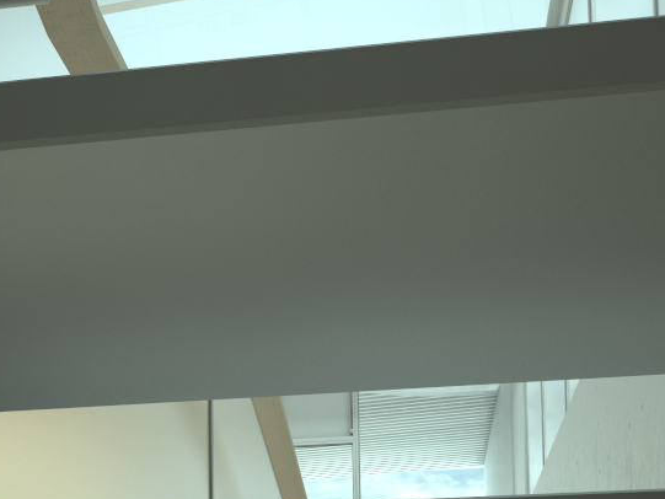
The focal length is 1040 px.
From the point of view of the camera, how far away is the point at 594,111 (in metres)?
0.63

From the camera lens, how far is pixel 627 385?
17.0 feet

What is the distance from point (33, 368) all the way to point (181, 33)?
293 inches

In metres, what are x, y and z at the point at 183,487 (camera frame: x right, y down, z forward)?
(-0.36, 0.55, 2.53)

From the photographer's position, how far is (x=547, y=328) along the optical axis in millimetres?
917

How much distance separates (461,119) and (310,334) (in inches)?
12.9

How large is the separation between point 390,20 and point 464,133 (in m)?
7.86

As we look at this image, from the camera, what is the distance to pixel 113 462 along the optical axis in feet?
6.54

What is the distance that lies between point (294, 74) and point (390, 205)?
116 mm

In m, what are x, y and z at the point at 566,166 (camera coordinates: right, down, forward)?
(0.14, -0.04, 0.68)

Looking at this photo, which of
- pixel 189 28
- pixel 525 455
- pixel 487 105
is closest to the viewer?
pixel 487 105

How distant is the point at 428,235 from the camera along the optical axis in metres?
0.75

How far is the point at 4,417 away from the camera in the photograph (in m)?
1.51

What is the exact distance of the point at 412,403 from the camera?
13269 mm

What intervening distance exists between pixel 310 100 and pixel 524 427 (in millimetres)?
11008

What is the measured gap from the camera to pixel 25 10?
1.86 metres

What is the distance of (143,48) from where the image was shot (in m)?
8.32

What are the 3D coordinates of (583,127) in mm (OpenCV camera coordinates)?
(137, -61, 640)

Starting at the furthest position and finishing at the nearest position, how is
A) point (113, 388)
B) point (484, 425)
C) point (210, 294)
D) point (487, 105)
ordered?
point (484, 425)
point (113, 388)
point (210, 294)
point (487, 105)

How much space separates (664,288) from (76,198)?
17.3 inches

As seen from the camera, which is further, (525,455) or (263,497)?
(525,455)

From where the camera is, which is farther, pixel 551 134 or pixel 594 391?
pixel 594 391

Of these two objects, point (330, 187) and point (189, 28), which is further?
point (189, 28)
